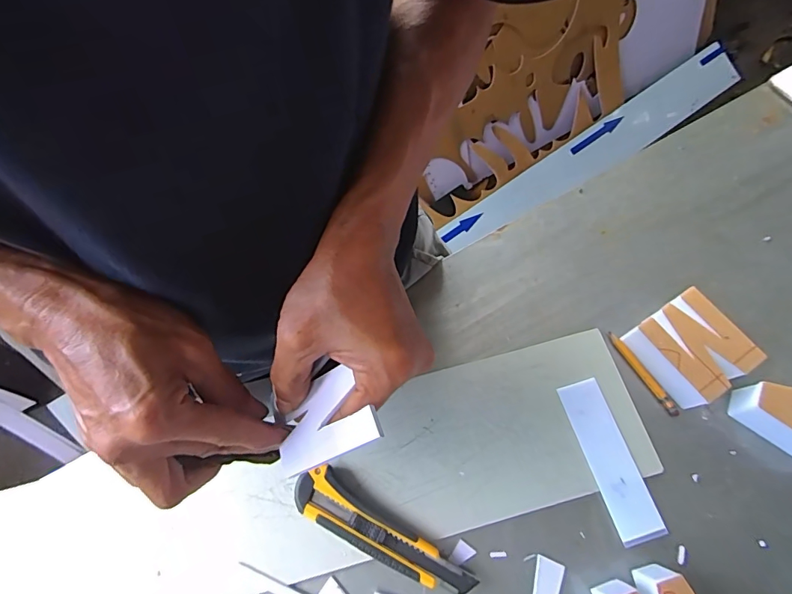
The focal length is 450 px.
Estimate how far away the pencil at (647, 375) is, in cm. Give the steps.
Edges: (609, 332), (677, 415)
Physical size across the line of sight ≈ 10.3 cm
Size in pixels = √((677 − 609)² + (415 − 332)²) = 107 px
Depth = focal length × physical size ÷ size in pixels = 450 × 10.3 ÷ 107 = 43.3 cm
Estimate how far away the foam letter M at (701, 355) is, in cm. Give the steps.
Edges: (659, 309), (729, 388)
Physical size across the line of sight ≈ 9.8 cm
Size in pixels = √((729 − 659)² + (388 − 309)²) = 106 px
Depth = focal length × physical size ÷ size in pixels = 450 × 9.8 ÷ 106 = 41.6 cm
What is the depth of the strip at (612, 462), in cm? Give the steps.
Edges: (571, 384), (646, 541)
Physical size across the line of sight ≈ 15.6 cm
Size in pixels = √((646 − 571)² + (541 − 384)²) = 174 px
Depth = focal length × physical size ÷ size in pixels = 450 × 15.6 ÷ 174 = 40.3 cm
